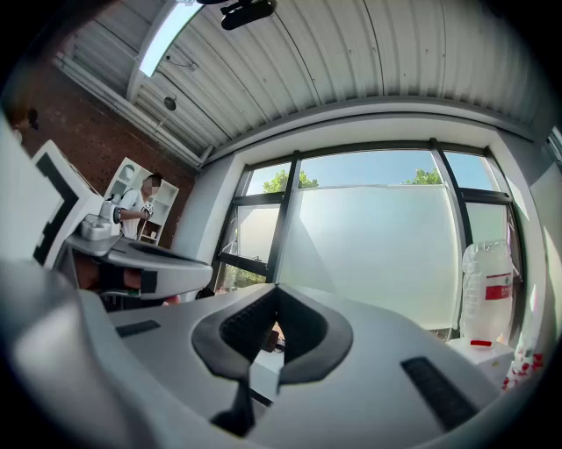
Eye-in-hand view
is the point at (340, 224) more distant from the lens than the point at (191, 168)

Nope

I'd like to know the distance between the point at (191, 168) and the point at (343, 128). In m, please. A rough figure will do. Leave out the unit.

2.6

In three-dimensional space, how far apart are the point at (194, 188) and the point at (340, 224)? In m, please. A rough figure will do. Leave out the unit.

2.5

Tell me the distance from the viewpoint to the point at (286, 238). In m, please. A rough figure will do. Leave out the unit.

1.3

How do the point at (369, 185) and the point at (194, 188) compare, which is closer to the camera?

point at (369, 185)

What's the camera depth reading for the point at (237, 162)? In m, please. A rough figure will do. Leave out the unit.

1.9

